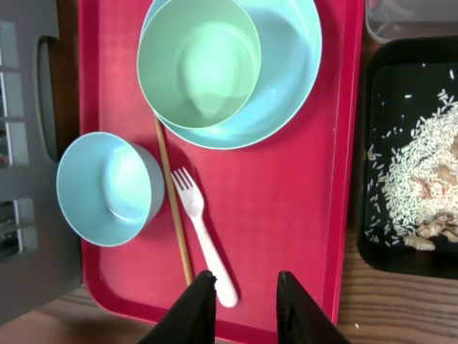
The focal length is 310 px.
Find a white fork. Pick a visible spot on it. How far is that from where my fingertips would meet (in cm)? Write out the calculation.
Where the fingertips would meet: at (244, 285), depth: about 9.5 cm
White fork: at (202, 229), depth: about 33.3 cm
Forward = object depth - fingertip depth = 33.3 - 9.5 = 23.8 cm
Right of the fingertips: about -4.5 cm
Down from the fingertips: about 2.8 cm
Straight-line distance = sqrt(forward^2 + right^2 + down^2) = sqrt(23.8^2 + (-4.5)^2 + 2.8^2) = 24.4 cm
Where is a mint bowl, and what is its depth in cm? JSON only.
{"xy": [197, 62], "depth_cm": 32.0}
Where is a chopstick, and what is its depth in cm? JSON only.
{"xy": [172, 200], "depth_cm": 34.2}
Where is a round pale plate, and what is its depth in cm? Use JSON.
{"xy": [296, 66], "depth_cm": 29.1}
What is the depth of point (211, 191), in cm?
33.5
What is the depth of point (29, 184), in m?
0.336
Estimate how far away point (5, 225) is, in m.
0.316
